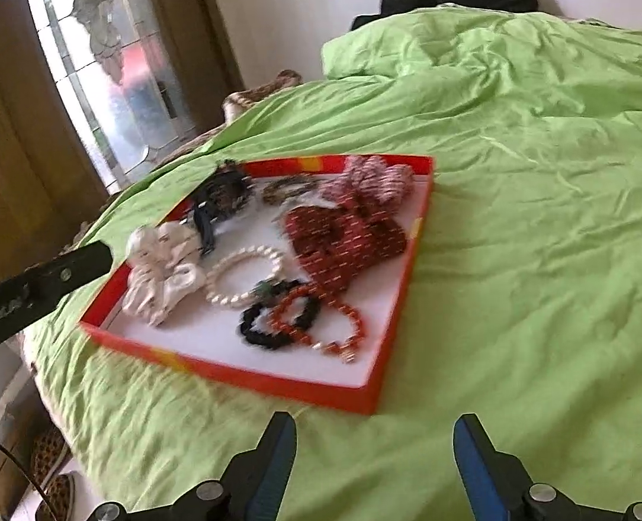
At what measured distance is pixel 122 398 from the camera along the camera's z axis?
229 millimetres

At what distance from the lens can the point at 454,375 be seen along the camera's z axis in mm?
186

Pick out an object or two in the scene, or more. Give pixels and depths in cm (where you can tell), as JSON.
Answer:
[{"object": "red bead bracelet", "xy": [330, 327]}, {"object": "dark red dotted scrunchie", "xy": [345, 241], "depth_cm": 25.7}, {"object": "red-and-white checked scrunchie", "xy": [375, 182], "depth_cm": 31.0}, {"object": "pearl bracelet", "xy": [241, 273]}, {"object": "white scrunchie", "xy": [164, 273], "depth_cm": 29.7}, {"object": "black bead bracelet", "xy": [262, 330]}]

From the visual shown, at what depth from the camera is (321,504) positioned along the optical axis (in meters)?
0.139

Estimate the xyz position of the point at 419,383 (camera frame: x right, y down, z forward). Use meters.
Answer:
(0.054, 0.068, 0.189)

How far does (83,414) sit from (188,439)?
0.425 ft

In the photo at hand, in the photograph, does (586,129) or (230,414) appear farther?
(586,129)

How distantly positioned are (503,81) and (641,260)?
409mm

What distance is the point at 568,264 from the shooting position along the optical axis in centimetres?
22.6

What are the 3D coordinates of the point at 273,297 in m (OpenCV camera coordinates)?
(-0.034, 0.026, 0.258)

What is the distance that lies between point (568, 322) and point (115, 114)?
1.142 meters

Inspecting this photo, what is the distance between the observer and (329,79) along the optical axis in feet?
2.394

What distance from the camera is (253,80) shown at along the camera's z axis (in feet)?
3.905

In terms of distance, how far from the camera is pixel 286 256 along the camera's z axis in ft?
0.973

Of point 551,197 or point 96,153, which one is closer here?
point 551,197

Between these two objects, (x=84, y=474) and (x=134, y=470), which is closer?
(x=134, y=470)

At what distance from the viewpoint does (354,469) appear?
15.2 cm

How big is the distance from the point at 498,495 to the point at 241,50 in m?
1.373
